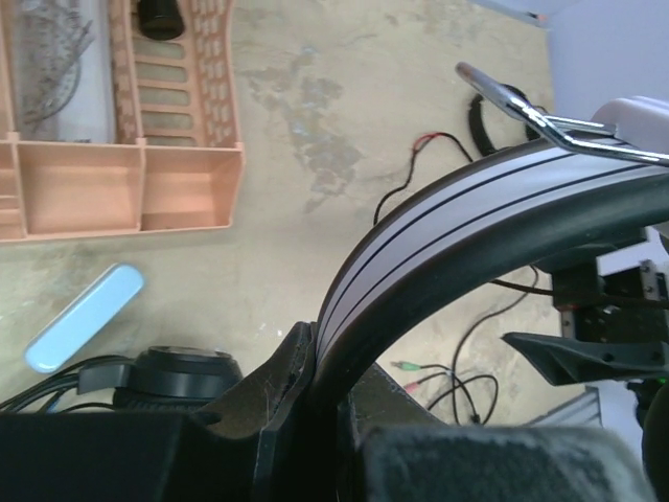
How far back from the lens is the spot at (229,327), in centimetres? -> 47.1 cm
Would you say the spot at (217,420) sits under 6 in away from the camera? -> yes
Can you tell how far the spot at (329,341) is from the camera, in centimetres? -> 8.8 cm
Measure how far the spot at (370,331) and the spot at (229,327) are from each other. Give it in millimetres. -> 417 mm
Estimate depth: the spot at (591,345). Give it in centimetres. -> 36.0 cm
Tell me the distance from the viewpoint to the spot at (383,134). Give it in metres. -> 0.605 m
